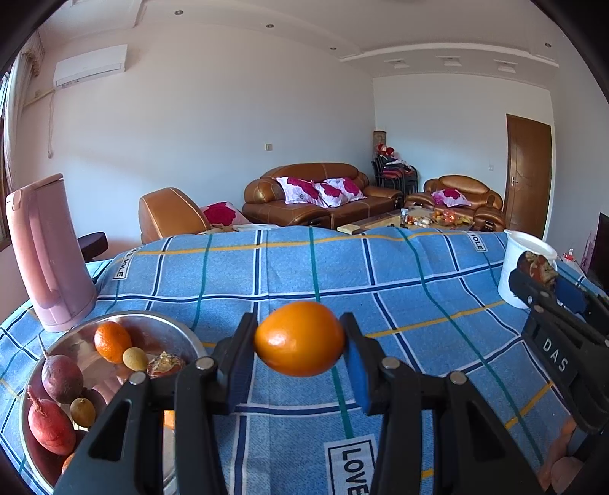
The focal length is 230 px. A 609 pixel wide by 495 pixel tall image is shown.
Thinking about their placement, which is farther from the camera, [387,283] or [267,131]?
[267,131]

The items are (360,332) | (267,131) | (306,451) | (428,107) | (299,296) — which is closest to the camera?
(360,332)

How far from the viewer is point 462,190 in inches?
107.91

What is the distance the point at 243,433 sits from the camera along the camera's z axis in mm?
133

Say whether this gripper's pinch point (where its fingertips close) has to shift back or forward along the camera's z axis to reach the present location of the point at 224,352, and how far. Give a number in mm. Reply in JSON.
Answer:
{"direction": "back", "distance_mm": 48}

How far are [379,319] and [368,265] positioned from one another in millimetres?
86

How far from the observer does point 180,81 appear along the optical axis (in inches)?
64.68

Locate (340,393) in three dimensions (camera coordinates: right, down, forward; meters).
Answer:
(0.035, 0.110, 0.168)

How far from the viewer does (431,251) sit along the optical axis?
1.057ft

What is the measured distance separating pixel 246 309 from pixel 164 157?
7.537 ft

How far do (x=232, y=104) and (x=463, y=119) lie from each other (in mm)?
3591

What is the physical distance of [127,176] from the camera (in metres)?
1.676

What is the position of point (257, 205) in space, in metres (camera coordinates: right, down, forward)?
(-0.433, -0.579, 2.398)

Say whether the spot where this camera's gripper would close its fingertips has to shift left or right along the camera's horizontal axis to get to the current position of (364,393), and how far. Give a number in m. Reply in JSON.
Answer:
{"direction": "right", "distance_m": 0.023}

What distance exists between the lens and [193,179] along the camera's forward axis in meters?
2.148

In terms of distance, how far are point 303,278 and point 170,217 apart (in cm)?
105.1

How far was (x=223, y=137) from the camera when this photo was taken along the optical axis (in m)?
2.210

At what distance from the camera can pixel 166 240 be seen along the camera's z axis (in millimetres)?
339

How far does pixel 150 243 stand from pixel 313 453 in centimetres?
37.5

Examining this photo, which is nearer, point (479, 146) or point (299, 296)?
point (299, 296)

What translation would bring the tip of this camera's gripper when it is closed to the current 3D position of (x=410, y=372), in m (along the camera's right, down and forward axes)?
(0.040, 0.005, -0.062)

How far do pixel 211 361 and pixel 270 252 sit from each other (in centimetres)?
25.4

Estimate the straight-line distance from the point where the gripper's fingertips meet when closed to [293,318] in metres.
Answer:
0.037

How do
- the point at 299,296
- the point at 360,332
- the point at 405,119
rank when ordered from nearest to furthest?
the point at 360,332 → the point at 299,296 → the point at 405,119

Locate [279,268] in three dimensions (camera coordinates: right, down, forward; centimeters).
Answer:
(-2.5, 1.1, 31.4)

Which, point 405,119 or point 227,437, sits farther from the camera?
point 405,119

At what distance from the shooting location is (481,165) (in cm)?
267.5
